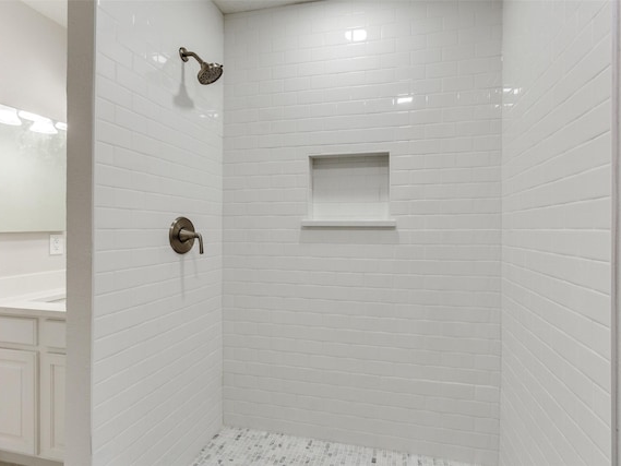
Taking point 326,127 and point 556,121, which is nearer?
point 556,121

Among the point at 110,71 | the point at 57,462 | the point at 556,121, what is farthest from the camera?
the point at 57,462

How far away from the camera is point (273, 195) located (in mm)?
2068

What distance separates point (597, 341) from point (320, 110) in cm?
161

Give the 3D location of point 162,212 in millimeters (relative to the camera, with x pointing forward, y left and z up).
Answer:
(1629, 668, 93)

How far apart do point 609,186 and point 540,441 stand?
938mm

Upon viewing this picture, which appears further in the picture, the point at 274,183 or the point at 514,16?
the point at 274,183

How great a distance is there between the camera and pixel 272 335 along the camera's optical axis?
2.08 meters

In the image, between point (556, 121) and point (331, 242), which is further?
point (331, 242)

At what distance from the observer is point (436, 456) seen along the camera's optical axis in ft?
6.04

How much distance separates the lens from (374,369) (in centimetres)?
192

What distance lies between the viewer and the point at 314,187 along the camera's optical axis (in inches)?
82.0

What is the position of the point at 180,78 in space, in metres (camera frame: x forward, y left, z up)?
(1.74, 0.63, 0.75)

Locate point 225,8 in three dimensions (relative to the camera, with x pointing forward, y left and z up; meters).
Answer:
(2.08, 0.49, 1.30)

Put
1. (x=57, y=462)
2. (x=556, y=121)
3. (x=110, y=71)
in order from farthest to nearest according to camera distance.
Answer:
(x=57, y=462) > (x=110, y=71) > (x=556, y=121)

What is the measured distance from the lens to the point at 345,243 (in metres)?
1.96

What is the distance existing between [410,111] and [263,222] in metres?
1.01

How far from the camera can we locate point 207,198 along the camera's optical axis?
199 cm

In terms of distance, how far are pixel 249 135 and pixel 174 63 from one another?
1.78 feet

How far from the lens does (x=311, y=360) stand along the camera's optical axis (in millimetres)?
2014

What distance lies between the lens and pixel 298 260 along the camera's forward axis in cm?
204

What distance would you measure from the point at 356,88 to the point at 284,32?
21.7 inches

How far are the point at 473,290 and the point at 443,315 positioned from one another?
0.20 metres
